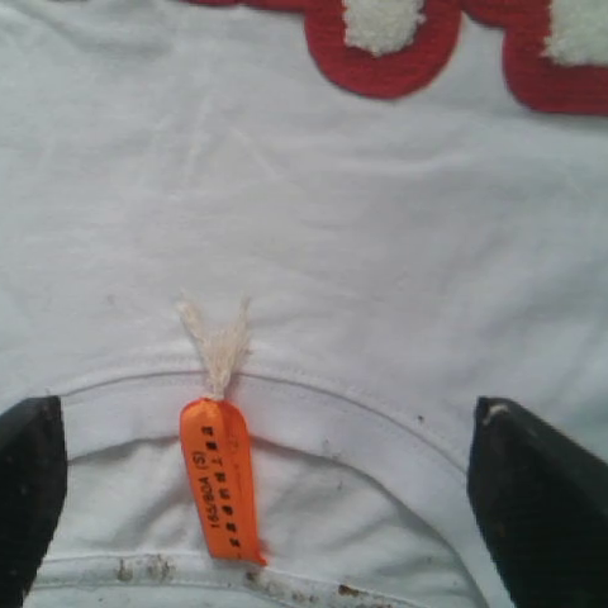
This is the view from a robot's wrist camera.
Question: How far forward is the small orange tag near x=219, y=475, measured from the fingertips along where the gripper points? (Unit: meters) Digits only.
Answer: 0.038

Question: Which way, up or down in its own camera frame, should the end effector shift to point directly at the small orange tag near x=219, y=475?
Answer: down

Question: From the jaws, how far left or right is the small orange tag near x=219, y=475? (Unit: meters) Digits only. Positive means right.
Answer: -0.014

